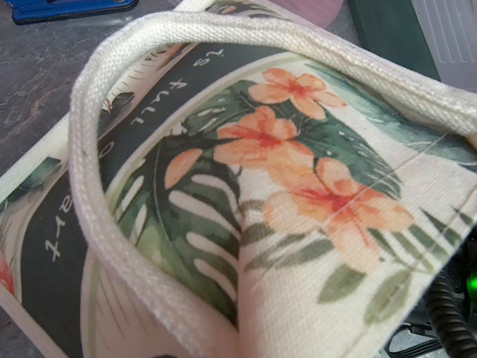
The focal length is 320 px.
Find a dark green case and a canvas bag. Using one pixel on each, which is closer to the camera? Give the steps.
Dark green case: pixel (387, 27), depth ≈ 40.6 cm
Canvas bag: pixel (343, 209), depth ≈ 9.6 cm
Comparison: 9.6 < 40.6
Closer: canvas bag
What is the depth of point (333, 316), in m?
0.08
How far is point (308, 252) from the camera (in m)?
0.09
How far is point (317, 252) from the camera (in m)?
0.09
